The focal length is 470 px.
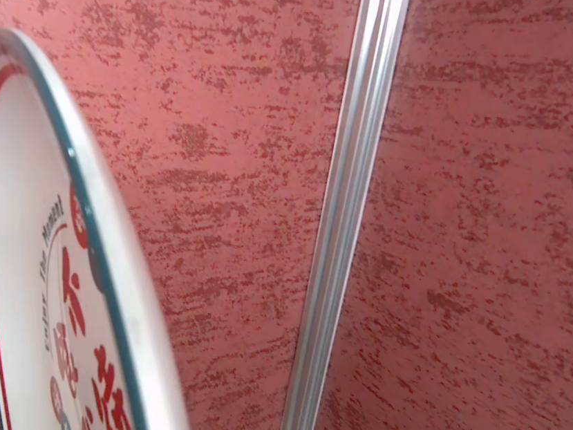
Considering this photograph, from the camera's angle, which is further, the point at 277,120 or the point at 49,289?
the point at 277,120

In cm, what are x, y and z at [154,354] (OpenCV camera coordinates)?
(-1.8, 1.8, 6.0)

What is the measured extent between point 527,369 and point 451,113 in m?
0.23

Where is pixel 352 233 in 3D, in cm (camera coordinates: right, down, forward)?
(7.1, 2.3, 58.5)

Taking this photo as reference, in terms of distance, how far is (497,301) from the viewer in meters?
0.47

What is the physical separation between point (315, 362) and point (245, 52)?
0.37m

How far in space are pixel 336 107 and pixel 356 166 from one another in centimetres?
6.5

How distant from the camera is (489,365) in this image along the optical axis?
470 mm

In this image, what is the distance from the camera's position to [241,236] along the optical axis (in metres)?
0.52

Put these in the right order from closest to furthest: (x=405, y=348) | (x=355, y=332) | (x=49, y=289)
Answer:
(x=49, y=289), (x=405, y=348), (x=355, y=332)

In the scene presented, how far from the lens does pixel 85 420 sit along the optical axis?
13.4cm

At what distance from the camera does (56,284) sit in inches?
5.54

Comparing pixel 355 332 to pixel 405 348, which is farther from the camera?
pixel 355 332

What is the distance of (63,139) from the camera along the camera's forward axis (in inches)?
2.86

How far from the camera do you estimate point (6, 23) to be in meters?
0.32

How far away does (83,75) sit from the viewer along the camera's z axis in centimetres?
35.9

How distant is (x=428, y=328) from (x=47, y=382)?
0.43 meters
